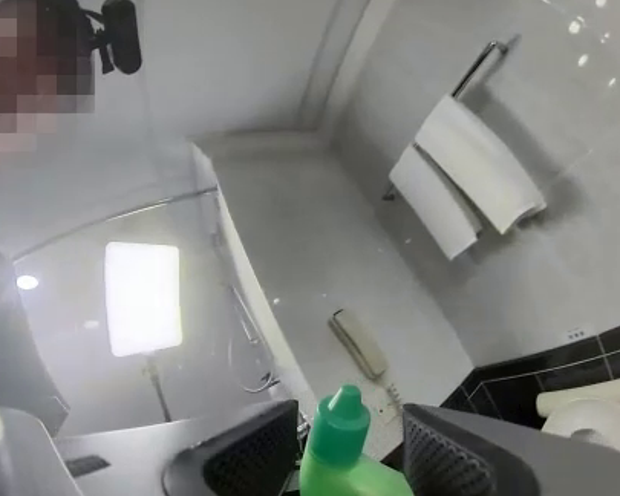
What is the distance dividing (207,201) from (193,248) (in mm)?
332

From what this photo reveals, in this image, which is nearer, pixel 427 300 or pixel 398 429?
pixel 398 429

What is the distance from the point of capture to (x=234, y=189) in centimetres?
85.6

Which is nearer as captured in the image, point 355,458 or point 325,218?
point 355,458

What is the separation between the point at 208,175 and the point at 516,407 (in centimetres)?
149.8

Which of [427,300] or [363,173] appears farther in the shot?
[363,173]

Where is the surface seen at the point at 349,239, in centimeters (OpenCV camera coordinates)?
(14.6, -3.3, 84.8)

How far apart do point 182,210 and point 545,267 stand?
4.709 ft

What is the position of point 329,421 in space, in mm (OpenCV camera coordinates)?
(7, 82, 91)

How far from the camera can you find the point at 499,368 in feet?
1.829

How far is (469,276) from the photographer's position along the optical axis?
2.081 feet

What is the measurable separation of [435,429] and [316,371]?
577 mm

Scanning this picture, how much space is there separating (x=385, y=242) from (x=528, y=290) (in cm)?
54.0

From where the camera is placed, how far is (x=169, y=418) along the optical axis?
687mm

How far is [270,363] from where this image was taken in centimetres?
99.1

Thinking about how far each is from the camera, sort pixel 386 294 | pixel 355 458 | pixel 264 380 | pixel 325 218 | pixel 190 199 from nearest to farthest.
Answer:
pixel 355 458, pixel 386 294, pixel 325 218, pixel 264 380, pixel 190 199

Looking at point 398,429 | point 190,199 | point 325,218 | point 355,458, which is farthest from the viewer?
point 190,199

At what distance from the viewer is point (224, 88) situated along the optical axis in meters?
0.753

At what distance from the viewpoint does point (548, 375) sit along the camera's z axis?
0.397m

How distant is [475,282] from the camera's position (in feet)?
2.025

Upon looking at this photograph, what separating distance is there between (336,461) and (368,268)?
731 mm

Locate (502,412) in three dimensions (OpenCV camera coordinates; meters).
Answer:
(0.717, 0.611, 0.542)

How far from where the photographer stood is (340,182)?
1.019 m
